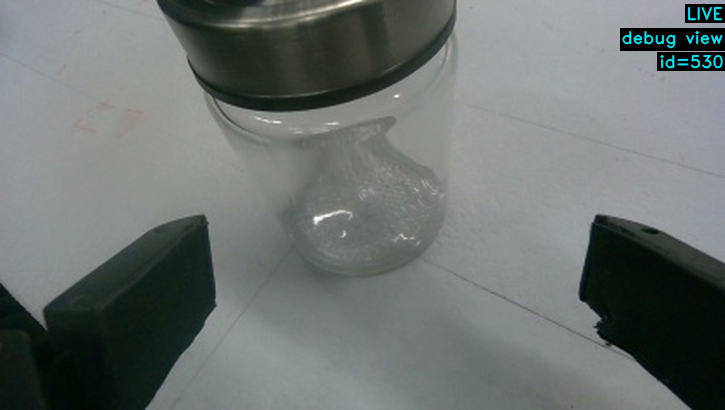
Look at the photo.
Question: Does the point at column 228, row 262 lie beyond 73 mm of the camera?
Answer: yes

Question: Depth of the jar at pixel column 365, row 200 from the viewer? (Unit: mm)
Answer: 176 mm

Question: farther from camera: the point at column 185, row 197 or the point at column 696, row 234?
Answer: the point at column 185, row 197

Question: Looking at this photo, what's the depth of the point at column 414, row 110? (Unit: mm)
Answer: 205 mm

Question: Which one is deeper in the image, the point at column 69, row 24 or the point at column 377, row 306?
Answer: the point at column 69, row 24

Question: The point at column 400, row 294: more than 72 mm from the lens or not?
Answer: yes

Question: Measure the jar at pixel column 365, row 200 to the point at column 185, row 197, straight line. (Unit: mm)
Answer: 96 mm

